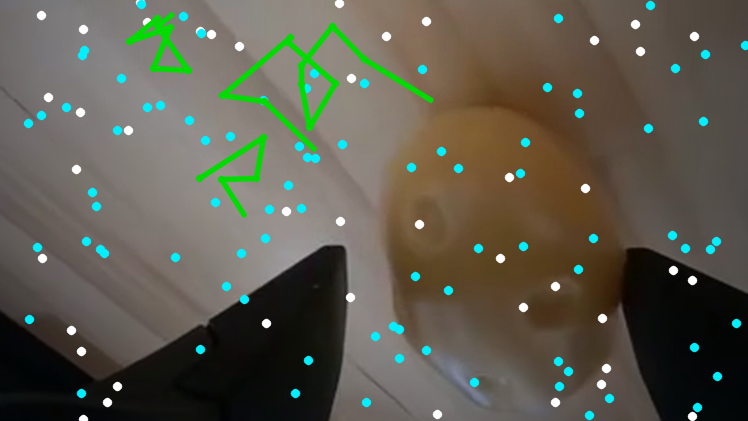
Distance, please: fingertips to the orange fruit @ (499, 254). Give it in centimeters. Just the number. 1.5
